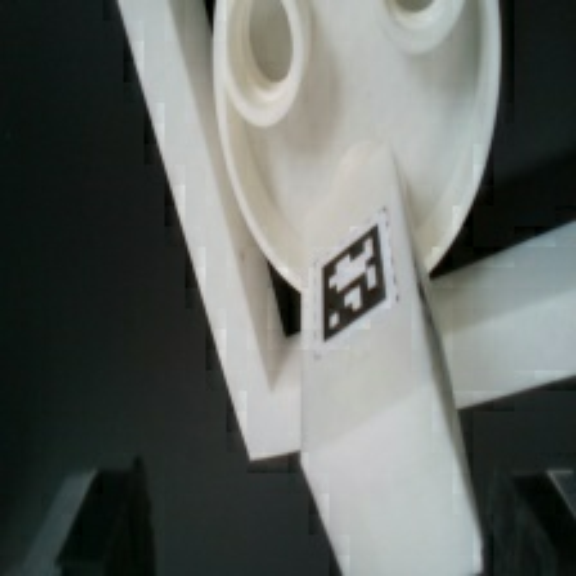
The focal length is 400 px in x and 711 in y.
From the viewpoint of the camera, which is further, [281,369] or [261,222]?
[281,369]

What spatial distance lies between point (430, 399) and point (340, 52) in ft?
0.316

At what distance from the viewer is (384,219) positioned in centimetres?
12.6

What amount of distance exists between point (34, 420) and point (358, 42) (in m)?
0.251

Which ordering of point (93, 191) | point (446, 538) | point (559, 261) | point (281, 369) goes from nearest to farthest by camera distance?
point (446, 538) → point (559, 261) → point (281, 369) → point (93, 191)

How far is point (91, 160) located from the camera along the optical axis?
211 millimetres

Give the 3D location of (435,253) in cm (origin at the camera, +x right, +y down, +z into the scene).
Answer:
(5.4, -0.6, 15.3)

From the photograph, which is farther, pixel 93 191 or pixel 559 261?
pixel 93 191

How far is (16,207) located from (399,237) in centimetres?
21.9

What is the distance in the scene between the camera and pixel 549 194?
16.6cm

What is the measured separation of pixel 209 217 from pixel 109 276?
89 millimetres

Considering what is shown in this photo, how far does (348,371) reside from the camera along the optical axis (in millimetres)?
109

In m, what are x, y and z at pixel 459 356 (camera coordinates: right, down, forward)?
(0.065, 0.016, 0.160)

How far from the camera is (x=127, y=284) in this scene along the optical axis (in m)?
0.226

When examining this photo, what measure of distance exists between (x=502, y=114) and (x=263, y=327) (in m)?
0.112

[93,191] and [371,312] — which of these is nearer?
[371,312]

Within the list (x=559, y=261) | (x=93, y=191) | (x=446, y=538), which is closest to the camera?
(x=446, y=538)

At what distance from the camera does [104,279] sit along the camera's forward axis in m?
0.229

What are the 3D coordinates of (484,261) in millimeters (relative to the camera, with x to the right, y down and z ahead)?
(84, -5, 177)

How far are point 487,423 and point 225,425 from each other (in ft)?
0.457

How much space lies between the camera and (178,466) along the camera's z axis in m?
0.253

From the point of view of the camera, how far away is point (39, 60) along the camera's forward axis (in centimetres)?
20.4

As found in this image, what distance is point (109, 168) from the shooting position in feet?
0.689
